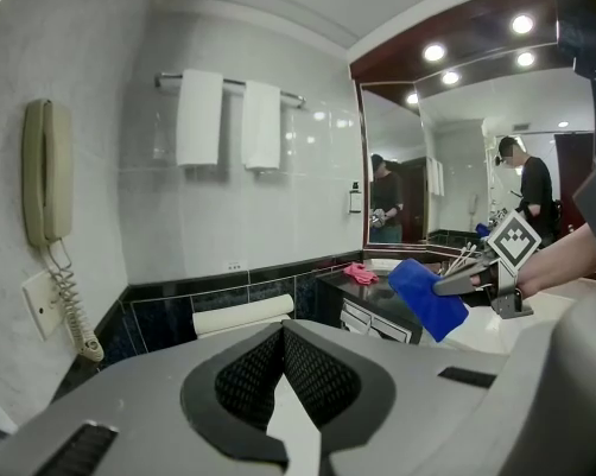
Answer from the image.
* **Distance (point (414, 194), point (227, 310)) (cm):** 117.4
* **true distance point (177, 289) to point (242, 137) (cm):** 60.1
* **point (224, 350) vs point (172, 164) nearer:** point (224, 350)
